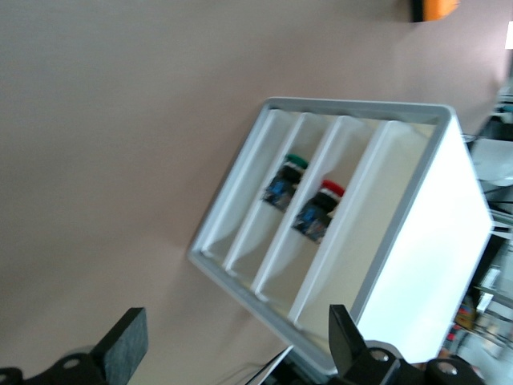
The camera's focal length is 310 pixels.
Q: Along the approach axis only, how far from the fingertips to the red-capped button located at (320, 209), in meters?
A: 0.227 m
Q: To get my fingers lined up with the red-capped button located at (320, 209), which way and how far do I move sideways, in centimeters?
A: right: 8.6 cm
